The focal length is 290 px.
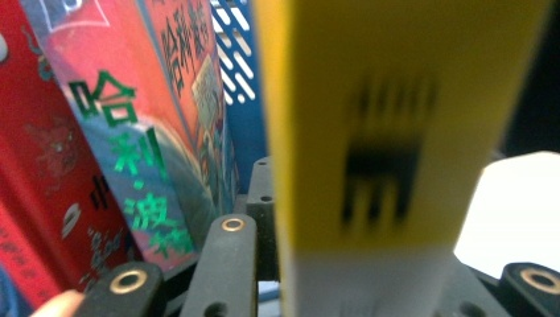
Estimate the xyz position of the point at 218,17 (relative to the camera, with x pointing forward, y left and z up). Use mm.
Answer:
(218, 47, 108)

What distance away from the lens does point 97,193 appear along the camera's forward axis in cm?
11.7

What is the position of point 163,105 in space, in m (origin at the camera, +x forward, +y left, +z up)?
(0.075, 0.030, 0.014)

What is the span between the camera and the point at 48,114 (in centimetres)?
8.9

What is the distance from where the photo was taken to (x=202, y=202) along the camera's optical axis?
110 millimetres

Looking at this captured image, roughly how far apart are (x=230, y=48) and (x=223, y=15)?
0.024m

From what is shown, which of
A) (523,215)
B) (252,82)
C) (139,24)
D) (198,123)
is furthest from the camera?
(523,215)

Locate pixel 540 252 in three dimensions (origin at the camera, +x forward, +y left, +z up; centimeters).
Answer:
(27.0, -24.8, -8.9)

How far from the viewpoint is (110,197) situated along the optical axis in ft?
0.423

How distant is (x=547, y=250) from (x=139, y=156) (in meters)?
0.366

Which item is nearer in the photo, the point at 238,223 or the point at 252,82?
the point at 238,223

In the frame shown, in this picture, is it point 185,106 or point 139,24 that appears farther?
point 185,106

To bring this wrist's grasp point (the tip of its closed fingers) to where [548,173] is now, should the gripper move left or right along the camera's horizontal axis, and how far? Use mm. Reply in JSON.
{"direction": "right", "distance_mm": 341}

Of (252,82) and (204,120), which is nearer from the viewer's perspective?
(204,120)

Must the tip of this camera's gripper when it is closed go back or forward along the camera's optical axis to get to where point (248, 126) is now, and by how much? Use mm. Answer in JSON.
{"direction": "forward", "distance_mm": 156}

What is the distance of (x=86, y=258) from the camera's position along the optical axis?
0.107 m

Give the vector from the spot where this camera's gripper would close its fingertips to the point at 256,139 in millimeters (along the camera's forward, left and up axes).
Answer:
(164, 32, 26)

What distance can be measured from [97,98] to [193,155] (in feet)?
0.157

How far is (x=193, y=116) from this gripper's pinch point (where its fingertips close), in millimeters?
51

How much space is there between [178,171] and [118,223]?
0.251ft

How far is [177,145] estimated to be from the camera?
0.279 feet

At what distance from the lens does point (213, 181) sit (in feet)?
0.482

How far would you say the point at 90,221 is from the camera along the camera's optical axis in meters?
0.112

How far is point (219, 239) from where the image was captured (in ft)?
0.224

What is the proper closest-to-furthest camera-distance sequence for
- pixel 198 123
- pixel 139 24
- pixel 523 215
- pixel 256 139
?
1. pixel 139 24
2. pixel 198 123
3. pixel 256 139
4. pixel 523 215

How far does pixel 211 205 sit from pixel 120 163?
2.51 inches

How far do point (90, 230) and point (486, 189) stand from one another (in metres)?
0.406
